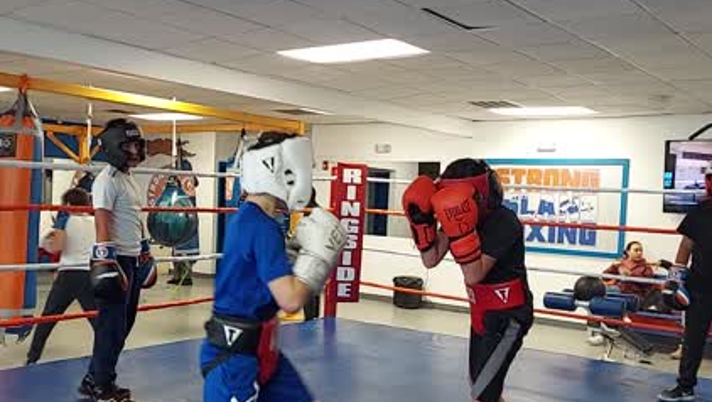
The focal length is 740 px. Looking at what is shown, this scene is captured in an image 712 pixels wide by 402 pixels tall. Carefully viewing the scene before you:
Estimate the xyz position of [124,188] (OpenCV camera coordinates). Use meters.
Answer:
(-0.93, -0.05, 3.00)

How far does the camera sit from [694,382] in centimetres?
336

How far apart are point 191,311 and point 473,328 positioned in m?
6.06

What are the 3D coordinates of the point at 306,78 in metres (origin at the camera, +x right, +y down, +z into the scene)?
(-0.42, -1.04, 6.35)

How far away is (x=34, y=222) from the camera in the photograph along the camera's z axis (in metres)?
5.73

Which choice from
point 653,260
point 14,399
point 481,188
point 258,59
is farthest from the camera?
point 653,260

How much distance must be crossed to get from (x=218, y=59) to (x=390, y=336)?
253 cm

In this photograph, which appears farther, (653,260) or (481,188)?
(653,260)

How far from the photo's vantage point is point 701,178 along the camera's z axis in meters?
7.12

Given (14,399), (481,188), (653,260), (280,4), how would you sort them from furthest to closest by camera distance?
(653,260) > (280,4) > (14,399) > (481,188)

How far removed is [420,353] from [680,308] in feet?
4.71

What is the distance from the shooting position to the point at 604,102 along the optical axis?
674 cm

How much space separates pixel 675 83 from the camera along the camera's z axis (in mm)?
5613

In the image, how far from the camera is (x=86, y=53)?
5.07 metres

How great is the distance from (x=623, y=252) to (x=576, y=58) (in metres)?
3.29

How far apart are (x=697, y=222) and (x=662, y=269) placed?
13.0 ft

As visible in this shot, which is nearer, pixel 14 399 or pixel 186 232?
pixel 14 399

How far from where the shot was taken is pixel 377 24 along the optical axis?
14.0 feet

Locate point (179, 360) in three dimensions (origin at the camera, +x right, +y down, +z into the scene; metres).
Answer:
(-0.91, 0.82, 3.81)

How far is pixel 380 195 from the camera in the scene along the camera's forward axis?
382 inches

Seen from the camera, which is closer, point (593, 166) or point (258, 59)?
point (258, 59)

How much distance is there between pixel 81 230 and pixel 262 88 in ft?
8.25

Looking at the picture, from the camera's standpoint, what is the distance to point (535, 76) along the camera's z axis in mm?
5608
